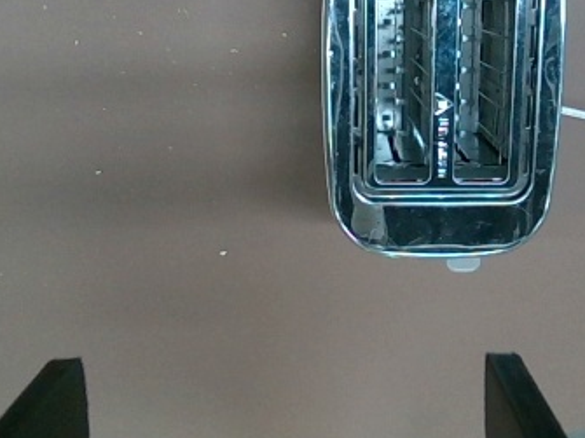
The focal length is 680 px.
the toaster at (x=446, y=65) lateral offset from jaws: 9 cm to the right
the toaster at (x=446, y=65) forward distance from tips along the gripper's axis: 28 cm
